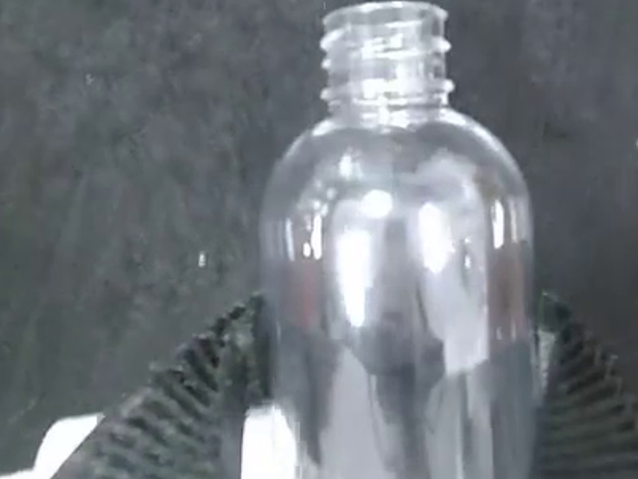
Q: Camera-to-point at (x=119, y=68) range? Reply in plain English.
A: The camera sees the point at (x=119, y=68) at a depth of 134 millimeters.
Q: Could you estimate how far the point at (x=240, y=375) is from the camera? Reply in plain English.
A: The distance from the camera to the point at (x=240, y=375) is 112 millimeters.
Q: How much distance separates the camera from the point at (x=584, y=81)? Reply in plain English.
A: Along the camera's viewing axis, the point at (x=584, y=81) is 137 millimeters out.
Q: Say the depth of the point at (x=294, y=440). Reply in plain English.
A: From where the picture was taken, the point at (x=294, y=440) is about 122 millimeters away.
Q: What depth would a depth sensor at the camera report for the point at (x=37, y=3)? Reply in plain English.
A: From where the picture was taken, the point at (x=37, y=3) is about 134 millimeters away.
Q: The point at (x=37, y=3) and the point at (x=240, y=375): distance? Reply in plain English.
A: The distance separating the point at (x=37, y=3) and the point at (x=240, y=375) is roughly 78 millimeters.
